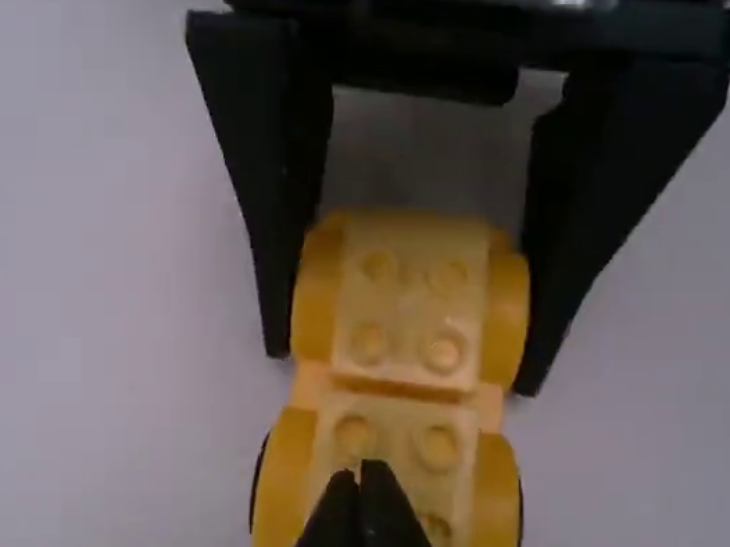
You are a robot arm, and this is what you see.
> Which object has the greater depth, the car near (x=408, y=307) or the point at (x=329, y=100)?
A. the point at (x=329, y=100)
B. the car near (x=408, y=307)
A.
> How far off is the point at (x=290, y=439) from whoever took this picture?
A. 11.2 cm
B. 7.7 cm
A.
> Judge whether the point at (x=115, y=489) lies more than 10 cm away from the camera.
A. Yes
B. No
A.
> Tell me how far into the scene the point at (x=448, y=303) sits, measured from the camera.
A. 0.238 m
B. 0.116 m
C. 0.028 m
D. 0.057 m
B.
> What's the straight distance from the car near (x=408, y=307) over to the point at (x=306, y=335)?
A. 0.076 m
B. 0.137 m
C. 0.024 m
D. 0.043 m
C.
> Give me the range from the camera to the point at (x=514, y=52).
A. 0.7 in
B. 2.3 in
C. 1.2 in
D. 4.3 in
D.
